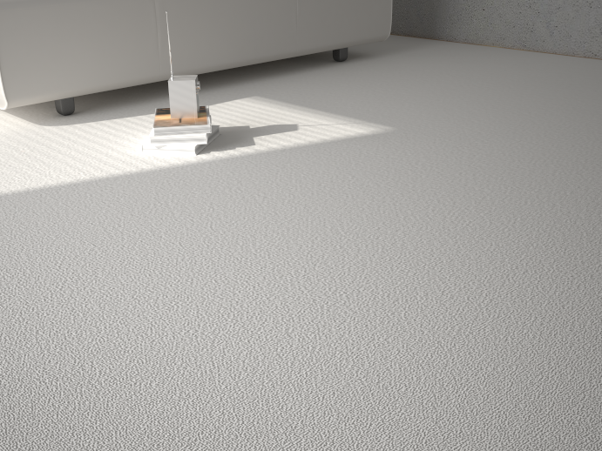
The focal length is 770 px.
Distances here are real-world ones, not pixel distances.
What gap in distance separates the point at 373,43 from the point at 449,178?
2.48 metres

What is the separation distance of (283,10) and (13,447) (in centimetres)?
276

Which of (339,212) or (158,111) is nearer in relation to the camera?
(339,212)

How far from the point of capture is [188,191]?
7.12ft

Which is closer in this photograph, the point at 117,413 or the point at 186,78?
the point at 117,413

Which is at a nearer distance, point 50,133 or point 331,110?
point 50,133

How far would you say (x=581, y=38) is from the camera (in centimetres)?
397

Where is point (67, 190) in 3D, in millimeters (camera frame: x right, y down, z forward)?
(-674, -102, 2204)

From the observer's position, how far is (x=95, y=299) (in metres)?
1.57

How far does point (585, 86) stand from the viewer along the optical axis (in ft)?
10.9

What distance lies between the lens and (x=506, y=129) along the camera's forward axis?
2.72 m

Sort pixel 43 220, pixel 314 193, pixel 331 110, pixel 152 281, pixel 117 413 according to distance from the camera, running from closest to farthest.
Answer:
1. pixel 117 413
2. pixel 152 281
3. pixel 43 220
4. pixel 314 193
5. pixel 331 110

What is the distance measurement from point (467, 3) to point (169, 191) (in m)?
2.85

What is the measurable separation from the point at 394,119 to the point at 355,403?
1.79 m

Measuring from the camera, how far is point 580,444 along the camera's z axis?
1.13 m

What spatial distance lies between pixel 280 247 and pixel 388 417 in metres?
0.67

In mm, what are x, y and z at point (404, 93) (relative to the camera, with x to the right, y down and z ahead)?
(442, -564, 3280)

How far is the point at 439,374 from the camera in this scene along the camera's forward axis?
51.3 inches

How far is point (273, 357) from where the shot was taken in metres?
1.36

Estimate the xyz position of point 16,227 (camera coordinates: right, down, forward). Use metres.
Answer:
(-0.72, 0.01, 1.94)

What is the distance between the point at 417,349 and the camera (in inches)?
54.2

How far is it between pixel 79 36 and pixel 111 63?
0.56 feet

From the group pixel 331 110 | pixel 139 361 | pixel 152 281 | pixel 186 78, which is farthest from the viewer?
pixel 331 110
